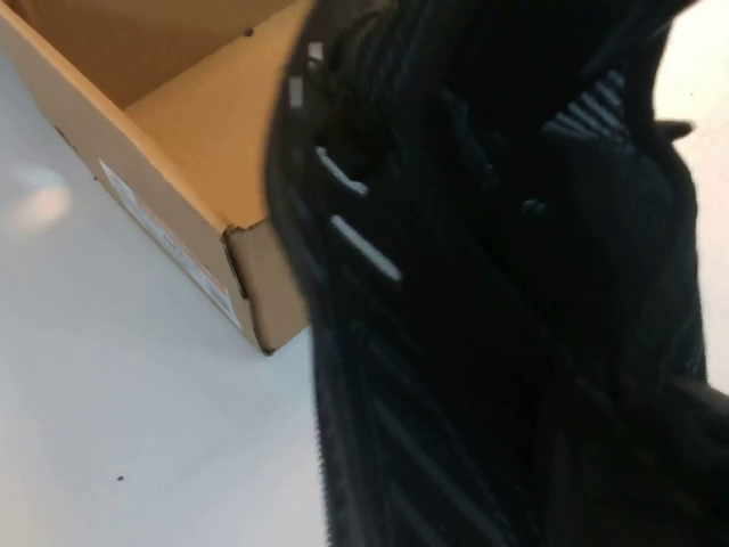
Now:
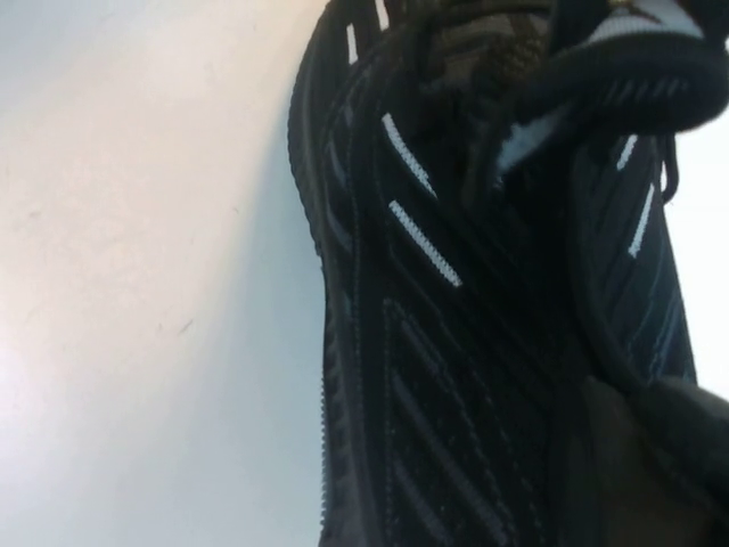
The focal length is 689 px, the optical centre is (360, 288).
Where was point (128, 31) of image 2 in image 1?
[299, 449]
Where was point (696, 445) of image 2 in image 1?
on the gripper
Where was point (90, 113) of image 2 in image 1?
[276, 510]
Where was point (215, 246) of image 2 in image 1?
out of view
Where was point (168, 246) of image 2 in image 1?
out of view
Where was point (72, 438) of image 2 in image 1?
out of view
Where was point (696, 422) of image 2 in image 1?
on the gripper
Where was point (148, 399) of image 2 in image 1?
out of view
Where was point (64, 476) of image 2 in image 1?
out of view
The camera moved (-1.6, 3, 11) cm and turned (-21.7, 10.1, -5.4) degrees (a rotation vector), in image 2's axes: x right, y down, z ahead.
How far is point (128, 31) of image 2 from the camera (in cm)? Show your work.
Same point in image 1: (299, 449)
Lens distortion: small
Without the rotation = (299, 449) rotated by (21.7, -10.1, 5.4) degrees = (171, 173)
Parallax in y = 173 - 31 = 142 px
Pixels from centre = 173 - 288 = -115 px
Depth = (focal length * move down - pixels from centre * move ahead) / parallax = (689 * 3 - (-115) * 11) / 142 = (2067 - (-1265)) / 142 = 3332 / 142 = 23.5 cm
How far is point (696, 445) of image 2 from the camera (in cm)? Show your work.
Same point in image 1: it moves with the camera, so can't triangulate
Depth by eye: about 8.9 cm
